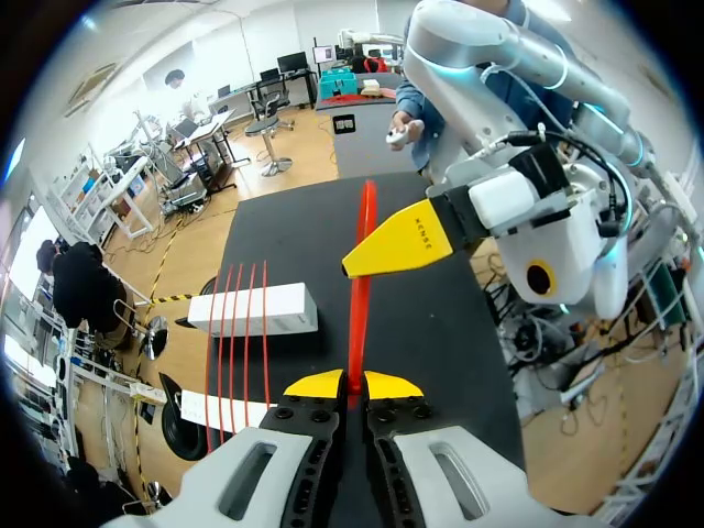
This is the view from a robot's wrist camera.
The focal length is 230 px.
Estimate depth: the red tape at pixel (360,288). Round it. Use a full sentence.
In this image, the depth of the red tape at pixel (360,288) is roughly 0.11 metres.

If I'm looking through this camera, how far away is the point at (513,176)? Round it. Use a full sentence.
The distance from the camera to the point at (513,176) is 0.08 metres.

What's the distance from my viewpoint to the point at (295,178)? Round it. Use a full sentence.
Seen from the camera, the point at (295,178) lies at a depth of 2.17 metres.

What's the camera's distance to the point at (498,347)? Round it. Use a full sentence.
The z-distance from the camera to the point at (498,347) is 0.43 metres.

